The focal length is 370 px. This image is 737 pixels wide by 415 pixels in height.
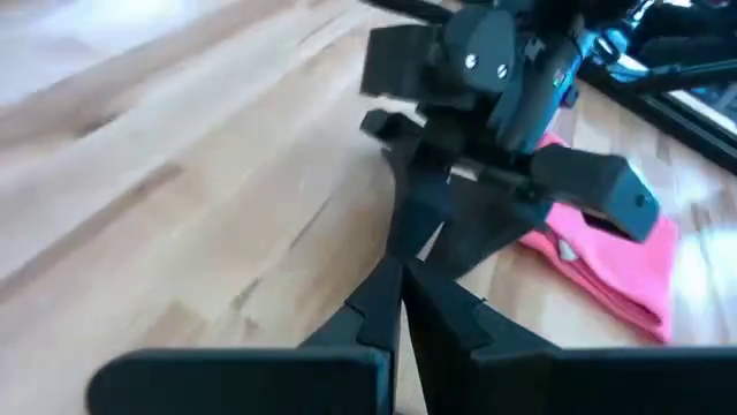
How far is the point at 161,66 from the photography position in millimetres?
270

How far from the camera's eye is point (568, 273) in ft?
0.924

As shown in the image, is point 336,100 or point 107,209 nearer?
point 107,209

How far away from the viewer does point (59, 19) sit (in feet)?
0.859

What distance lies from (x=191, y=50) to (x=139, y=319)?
212mm

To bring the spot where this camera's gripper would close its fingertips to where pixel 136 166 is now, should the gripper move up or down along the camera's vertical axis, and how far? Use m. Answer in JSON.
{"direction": "up", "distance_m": 0.045}

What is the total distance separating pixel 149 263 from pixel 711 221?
558mm

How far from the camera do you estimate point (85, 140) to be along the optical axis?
0.717 ft

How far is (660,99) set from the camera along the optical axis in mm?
506

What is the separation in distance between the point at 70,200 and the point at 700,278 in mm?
508

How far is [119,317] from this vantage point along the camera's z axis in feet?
0.574

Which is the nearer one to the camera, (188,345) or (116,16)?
(188,345)

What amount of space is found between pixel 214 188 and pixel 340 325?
0.191 meters

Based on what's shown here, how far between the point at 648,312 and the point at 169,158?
357mm

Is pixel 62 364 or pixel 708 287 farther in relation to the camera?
pixel 708 287

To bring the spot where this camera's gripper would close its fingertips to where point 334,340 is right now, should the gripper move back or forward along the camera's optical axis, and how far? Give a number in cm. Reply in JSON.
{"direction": "back", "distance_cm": 5.0}

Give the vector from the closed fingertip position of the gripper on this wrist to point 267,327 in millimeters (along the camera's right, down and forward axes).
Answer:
(-64, 42, 85)

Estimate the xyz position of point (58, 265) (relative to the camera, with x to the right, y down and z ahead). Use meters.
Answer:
(-0.152, 0.026, 0.178)

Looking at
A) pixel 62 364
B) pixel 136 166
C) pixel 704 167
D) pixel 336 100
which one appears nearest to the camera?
pixel 62 364

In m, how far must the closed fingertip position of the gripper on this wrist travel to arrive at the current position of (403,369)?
0.118

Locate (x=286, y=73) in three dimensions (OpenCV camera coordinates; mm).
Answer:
(-72, -116, 313)

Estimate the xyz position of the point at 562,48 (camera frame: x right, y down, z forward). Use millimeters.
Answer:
(93, -79, 179)

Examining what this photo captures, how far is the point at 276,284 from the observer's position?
209mm

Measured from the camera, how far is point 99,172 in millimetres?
211

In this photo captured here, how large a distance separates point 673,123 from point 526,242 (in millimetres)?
387

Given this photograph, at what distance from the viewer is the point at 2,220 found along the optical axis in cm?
18.1

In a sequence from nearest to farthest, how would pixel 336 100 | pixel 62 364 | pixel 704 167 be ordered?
1. pixel 62 364
2. pixel 336 100
3. pixel 704 167
